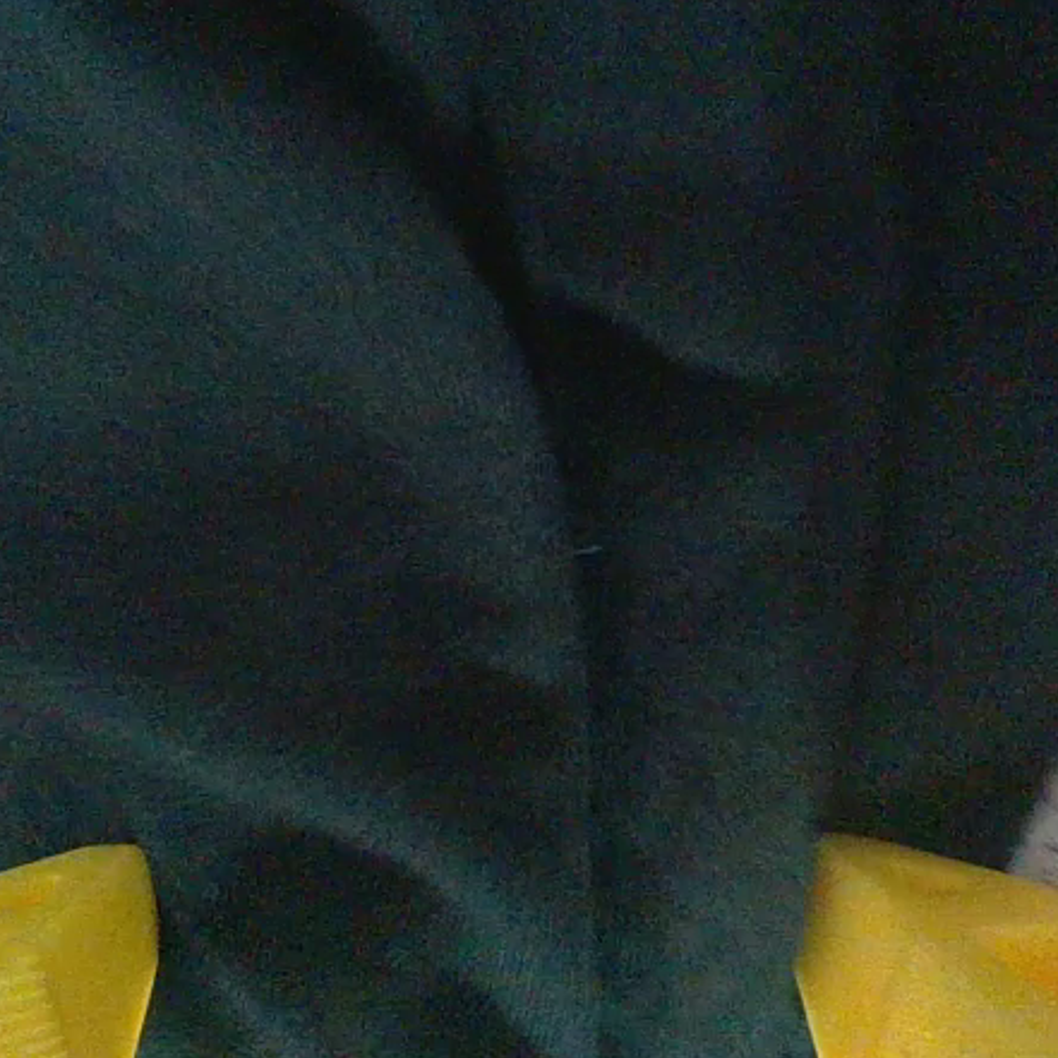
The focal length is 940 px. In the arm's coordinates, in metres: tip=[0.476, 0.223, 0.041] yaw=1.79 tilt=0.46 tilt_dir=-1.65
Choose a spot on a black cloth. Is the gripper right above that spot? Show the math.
Black cloth: at (454, 452)
Going straight down, the gripper lands at: (472, 885)
Gap right in the picture ≈ 0.001 m
Gap up in the picture ≈ 0.046 m
Picture right, in the arm's axes = (cos(yaw), sin(yaw)) = (cos(1.79), sin(1.79)) = (-0.217, 0.976)
Picture up, in the arm's axes = (-sin(yaw), cos(yaw)) = (-0.976, -0.217)
Move = gap right * picture right + gap up * picture up = 0.001 * (-0.217, 0.976) + 0.046 * (-0.976, -0.217) = (-0.045, -0.009) m
Goal = tip + move = (0.476, 0.223) + (-0.045, -0.009) = (0.431, 0.214) m
Distance to move = sqrt((-0.045)^2 + (-0.009)^2) = 0.046 m
Lined up (within 0.02 m)? 0.046 >= 0.02, so no
